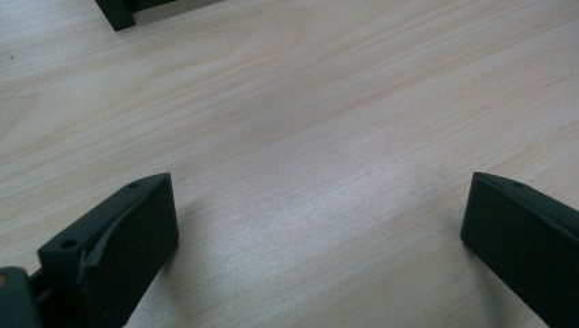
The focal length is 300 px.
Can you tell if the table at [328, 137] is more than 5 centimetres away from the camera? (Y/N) Y
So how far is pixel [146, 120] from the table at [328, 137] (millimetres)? approx. 73 millimetres
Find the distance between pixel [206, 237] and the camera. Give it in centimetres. approx. 9.8 centimetres
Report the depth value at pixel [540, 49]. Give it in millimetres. approx. 136 millimetres
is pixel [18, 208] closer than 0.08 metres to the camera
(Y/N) N
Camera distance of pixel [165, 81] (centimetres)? approx. 12.7 centimetres
